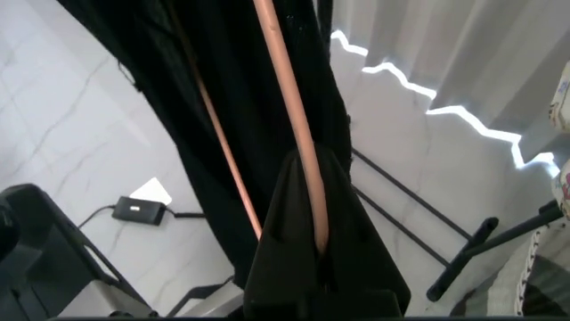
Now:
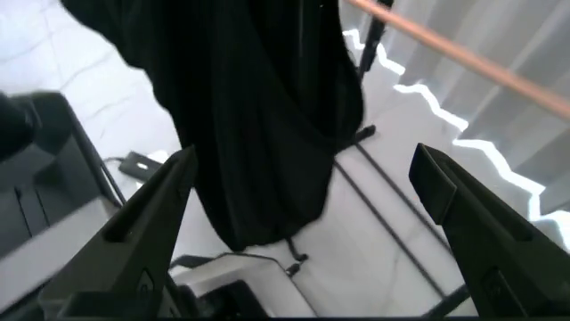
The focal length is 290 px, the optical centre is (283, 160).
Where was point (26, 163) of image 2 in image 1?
[16, 263]
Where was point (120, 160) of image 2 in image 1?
[112, 207]
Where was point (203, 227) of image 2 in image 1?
[208, 253]
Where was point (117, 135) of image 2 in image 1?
[103, 182]
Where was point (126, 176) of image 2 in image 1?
[122, 222]
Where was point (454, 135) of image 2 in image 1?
[426, 105]
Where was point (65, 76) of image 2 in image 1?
[38, 135]
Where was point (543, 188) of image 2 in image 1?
[520, 136]
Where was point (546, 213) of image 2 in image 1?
[527, 161]
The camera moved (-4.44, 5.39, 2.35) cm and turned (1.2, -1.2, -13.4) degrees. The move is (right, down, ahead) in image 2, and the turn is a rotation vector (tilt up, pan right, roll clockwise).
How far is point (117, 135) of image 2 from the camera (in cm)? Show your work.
In image 1: (103, 182)
Lens distortion: small
Corrected for the turn = (103, 182) rotated by (-1.2, 1.2, 13.4) degrees = (110, 147)
Parallax in y = 147 - 135 = 12 px
Pixels from centre = 147 - 160 = -13 px
Depth = (focal length × move down - pixels from centre × move ahead) / parallax = (290 × 5.39 - (-13) × 2.35) / 12 = (1563.1 - (-30.55)) / 12 = 1593.65 / 12 = 132.8 cm
